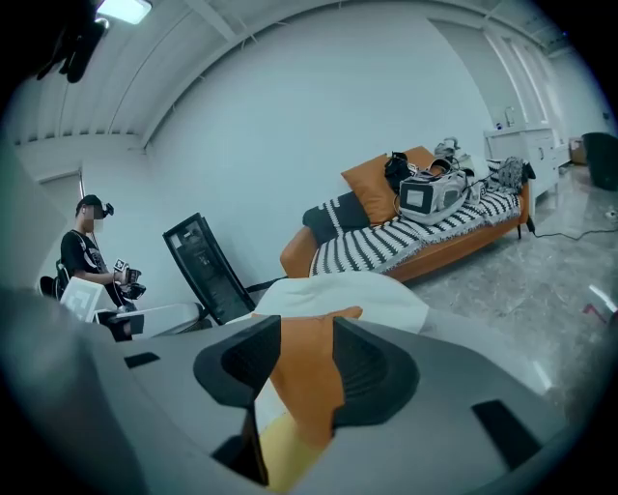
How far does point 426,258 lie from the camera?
0.60 metres

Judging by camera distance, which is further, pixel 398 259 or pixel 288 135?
pixel 288 135

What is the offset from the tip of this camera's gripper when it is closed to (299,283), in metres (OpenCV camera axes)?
(-0.015, 0.047, 0.265)

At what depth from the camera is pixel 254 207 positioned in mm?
1382

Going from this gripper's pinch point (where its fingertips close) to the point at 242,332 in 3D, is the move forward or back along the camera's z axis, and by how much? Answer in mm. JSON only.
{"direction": "back", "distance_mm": 42}

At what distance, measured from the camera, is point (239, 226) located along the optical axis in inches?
58.69

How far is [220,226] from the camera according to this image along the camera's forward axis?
1.53 meters

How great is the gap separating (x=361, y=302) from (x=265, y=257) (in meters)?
1.43

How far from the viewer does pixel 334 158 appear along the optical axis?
3.617 feet

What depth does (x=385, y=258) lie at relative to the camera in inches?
25.40

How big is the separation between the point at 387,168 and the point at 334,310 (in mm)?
914

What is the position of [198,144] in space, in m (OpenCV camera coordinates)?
(-1.231, -1.133, 1.212)

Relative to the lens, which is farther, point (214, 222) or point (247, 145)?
point (214, 222)

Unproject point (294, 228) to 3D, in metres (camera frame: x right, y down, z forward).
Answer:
(-0.136, -0.161, 1.393)

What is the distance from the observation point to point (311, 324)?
0.641 feet

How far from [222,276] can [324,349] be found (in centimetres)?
119.9

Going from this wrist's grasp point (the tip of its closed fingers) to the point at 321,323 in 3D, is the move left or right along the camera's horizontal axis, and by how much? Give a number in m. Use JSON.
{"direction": "right", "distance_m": 0.025}

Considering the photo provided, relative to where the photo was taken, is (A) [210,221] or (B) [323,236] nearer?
(B) [323,236]

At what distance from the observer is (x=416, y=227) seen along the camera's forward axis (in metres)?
0.68

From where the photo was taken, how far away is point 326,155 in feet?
3.63

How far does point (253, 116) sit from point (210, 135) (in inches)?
21.60

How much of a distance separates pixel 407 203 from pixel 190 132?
88.88 inches

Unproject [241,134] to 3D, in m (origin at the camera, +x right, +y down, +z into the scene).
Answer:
(-0.637, -1.064, 1.136)

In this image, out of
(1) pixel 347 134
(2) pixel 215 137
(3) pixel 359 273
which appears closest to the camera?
(3) pixel 359 273

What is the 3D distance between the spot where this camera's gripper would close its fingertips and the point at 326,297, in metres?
0.24

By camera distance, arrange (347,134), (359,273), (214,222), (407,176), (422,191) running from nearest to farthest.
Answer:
(359,273) < (422,191) < (407,176) < (347,134) < (214,222)

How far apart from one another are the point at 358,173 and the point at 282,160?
66.9cm
